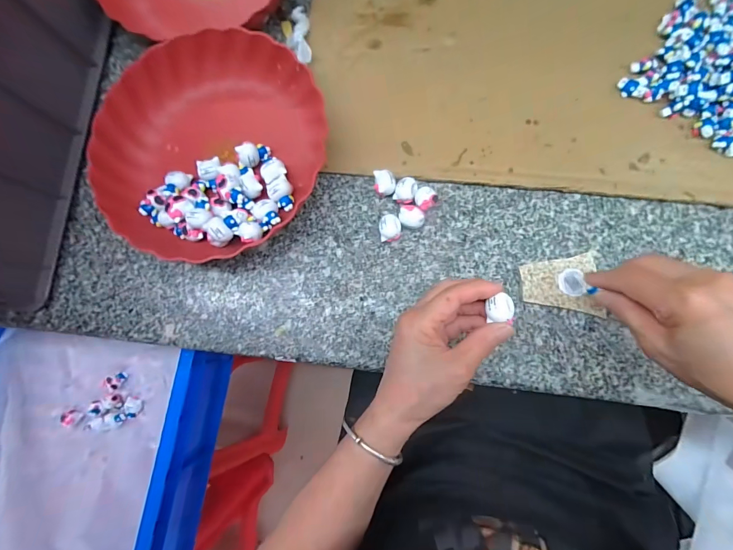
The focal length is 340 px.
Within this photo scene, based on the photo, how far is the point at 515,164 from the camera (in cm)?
35.3

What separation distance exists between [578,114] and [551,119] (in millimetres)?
27

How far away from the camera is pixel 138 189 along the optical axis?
373 mm

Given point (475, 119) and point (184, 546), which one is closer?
point (475, 119)

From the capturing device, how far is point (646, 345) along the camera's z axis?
0.25 metres

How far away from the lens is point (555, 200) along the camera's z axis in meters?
0.35

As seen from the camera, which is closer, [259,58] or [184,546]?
[259,58]

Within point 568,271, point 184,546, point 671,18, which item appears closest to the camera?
point 568,271

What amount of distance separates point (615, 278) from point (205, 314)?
15.00 inches

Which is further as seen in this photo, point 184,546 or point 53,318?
point 184,546

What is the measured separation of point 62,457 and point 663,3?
103.0 centimetres

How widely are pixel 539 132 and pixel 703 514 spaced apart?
0.90 metres

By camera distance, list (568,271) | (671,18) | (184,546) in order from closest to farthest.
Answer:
(568,271) → (671,18) → (184,546)

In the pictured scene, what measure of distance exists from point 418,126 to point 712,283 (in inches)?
10.98

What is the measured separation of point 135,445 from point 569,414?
63.0 cm

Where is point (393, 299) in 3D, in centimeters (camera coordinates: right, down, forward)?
(2.7, 2.5, 34.6)

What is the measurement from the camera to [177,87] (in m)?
0.38

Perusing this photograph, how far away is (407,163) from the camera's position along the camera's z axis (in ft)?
1.20

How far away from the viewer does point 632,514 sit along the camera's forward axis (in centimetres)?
35.4

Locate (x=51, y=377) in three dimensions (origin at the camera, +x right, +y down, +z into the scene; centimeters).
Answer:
(-52.2, 17.0, 56.5)

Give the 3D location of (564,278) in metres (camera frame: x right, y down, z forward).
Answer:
(0.188, 0.003, 0.325)

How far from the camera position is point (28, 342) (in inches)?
22.02

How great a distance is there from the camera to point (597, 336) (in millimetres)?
323
